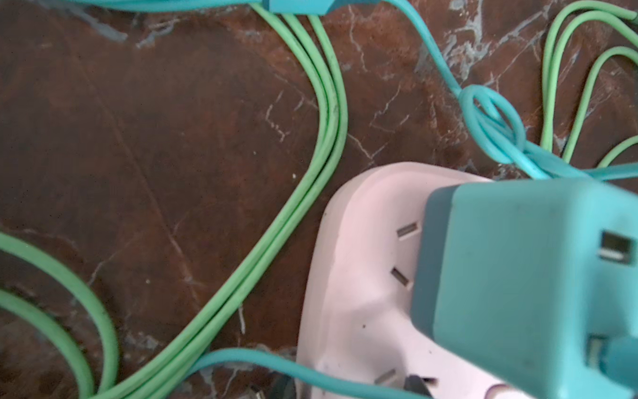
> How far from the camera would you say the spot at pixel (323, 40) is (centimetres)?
12.1 cm.
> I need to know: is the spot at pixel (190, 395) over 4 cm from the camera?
Yep.
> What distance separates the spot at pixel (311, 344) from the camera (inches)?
3.7 in.
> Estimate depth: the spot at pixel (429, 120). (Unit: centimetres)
13.3 cm.
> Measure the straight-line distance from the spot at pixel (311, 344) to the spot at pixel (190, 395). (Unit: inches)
1.9 in.
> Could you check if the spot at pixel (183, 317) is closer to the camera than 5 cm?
Nope.
